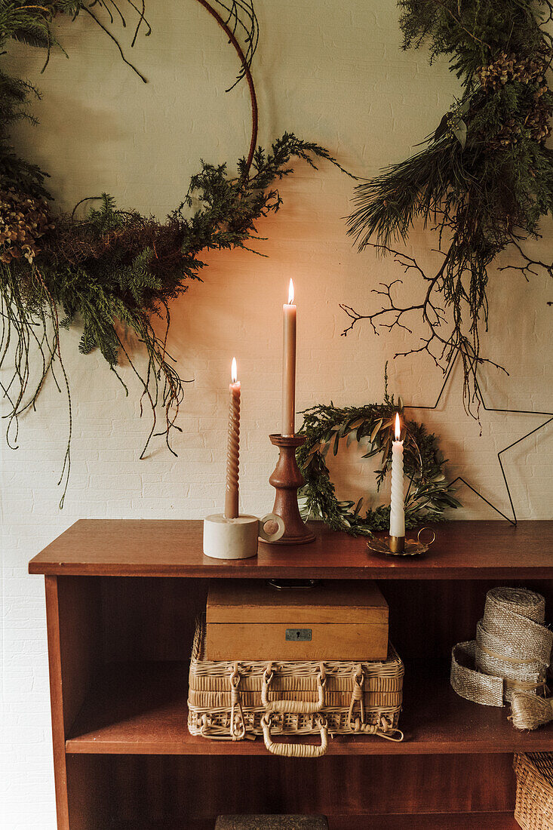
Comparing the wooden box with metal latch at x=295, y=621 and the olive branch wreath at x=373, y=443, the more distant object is the olive branch wreath.
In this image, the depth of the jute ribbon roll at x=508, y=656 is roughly 1.38 meters.
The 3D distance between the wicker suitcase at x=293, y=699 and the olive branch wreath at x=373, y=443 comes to 0.45 meters.
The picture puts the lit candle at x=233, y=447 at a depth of 1.32 meters.
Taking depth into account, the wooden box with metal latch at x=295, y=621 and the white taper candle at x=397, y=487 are 0.25 meters apart.
